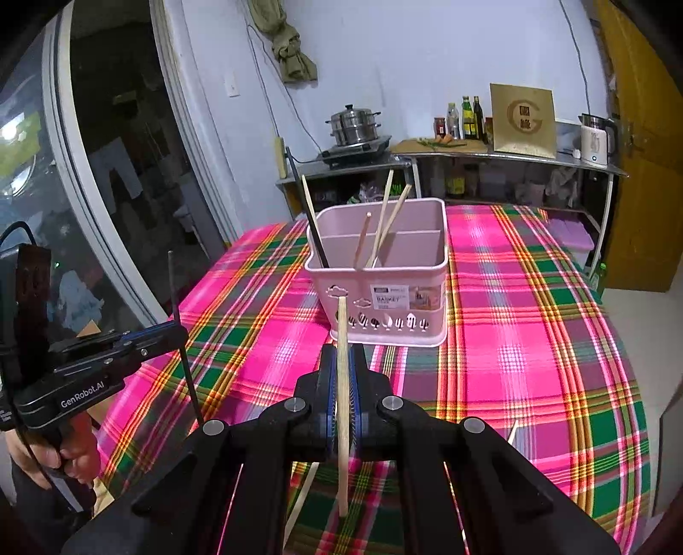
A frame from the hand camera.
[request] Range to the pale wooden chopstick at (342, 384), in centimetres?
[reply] About 9.6 centimetres from the camera.
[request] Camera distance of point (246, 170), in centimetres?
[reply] It's about 115.7 centimetres away.
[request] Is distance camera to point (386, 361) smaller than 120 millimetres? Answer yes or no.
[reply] No
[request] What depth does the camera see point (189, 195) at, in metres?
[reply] The camera is 1.670 metres from point (189, 195).
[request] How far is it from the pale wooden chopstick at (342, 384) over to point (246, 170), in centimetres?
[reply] Just about 131.2 centimetres.
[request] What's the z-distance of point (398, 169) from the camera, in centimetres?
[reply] Its depth is about 110.7 centimetres.
